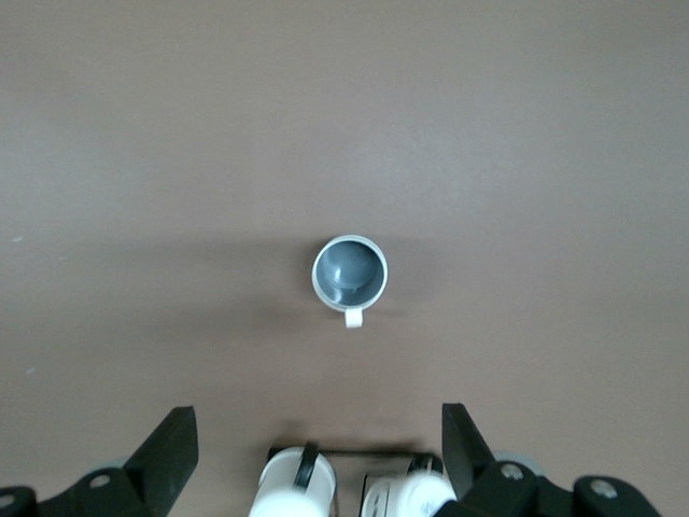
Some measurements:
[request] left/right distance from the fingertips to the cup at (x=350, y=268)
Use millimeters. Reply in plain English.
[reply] In the left-right direction, the cup at (x=350, y=268) is displaced from the claw by 19 millimeters right.
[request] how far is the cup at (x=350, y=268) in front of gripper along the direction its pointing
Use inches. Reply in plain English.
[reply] The approach depth from the fingertips to the cup at (x=350, y=268) is about 15.1 inches.
